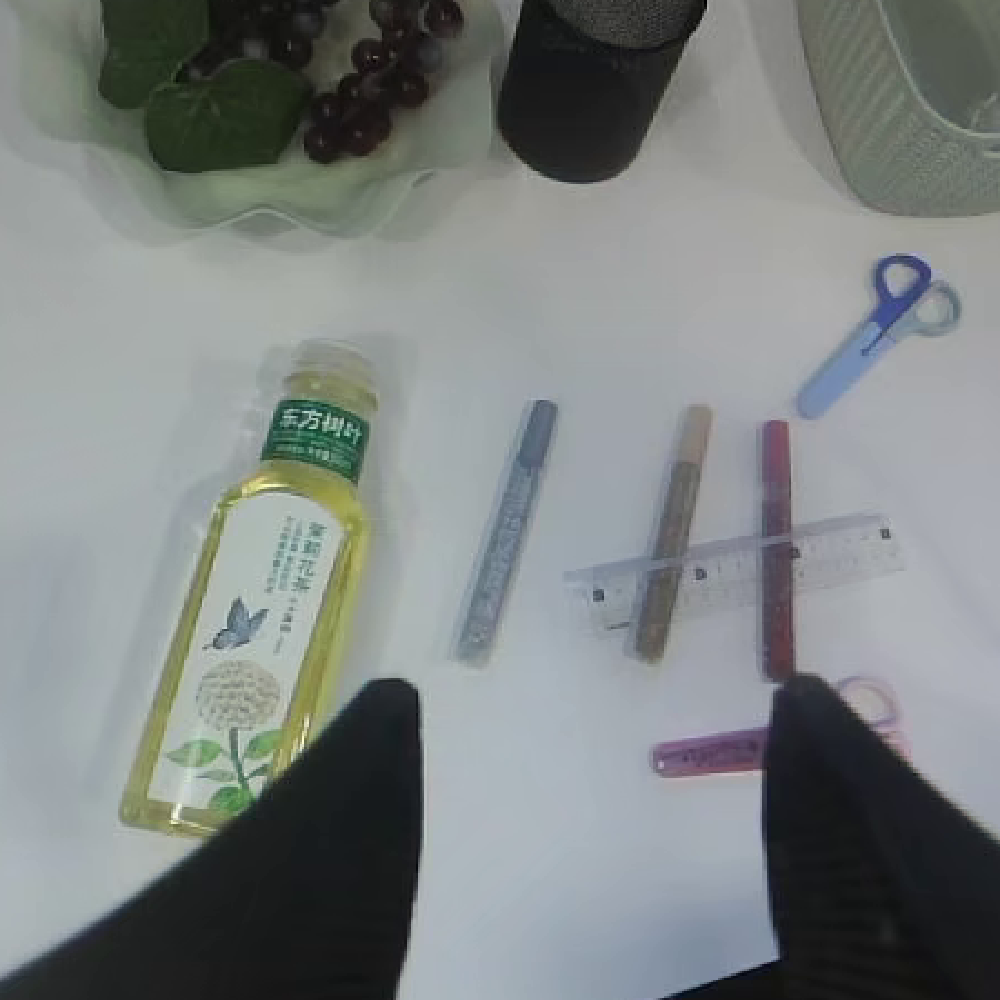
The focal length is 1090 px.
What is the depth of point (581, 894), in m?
0.461
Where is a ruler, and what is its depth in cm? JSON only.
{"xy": [845, 550], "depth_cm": 53.2}
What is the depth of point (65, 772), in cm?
43.3
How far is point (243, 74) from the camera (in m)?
0.482
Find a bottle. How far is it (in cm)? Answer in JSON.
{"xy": [256, 645], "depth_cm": 40.4}
